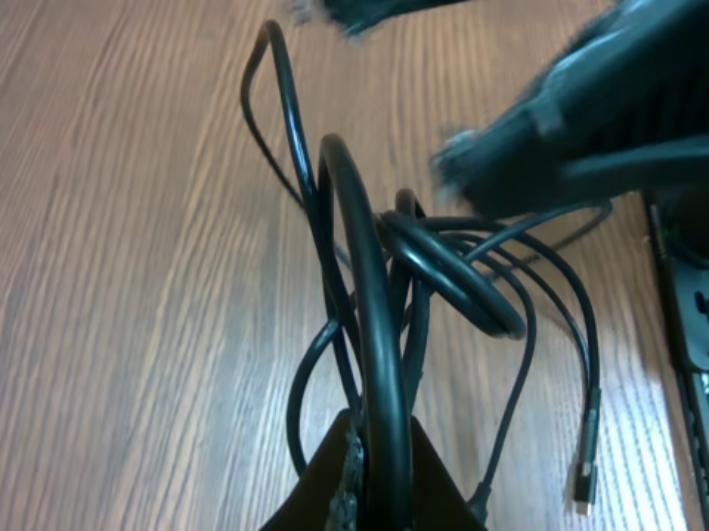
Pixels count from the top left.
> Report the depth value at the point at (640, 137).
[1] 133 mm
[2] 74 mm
2
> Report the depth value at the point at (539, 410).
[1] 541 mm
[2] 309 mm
2
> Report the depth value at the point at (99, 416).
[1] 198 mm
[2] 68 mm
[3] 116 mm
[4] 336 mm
4
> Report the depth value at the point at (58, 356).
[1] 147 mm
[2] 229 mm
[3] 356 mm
3
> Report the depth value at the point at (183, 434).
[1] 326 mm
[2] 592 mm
1
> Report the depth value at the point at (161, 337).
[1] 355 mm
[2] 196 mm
1
